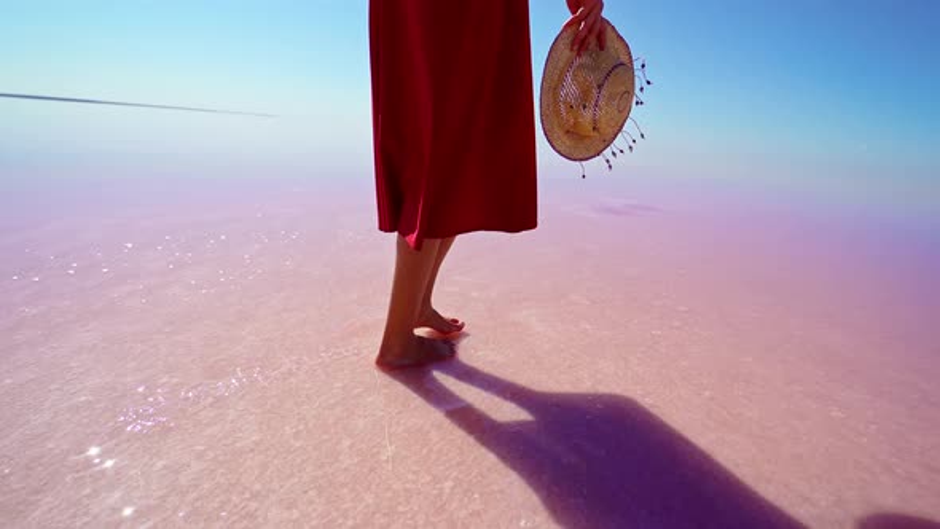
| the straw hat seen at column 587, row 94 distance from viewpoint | 4.8ft |
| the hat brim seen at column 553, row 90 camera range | 4.8ft |
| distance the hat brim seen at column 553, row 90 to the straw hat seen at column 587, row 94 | 0.3ft |
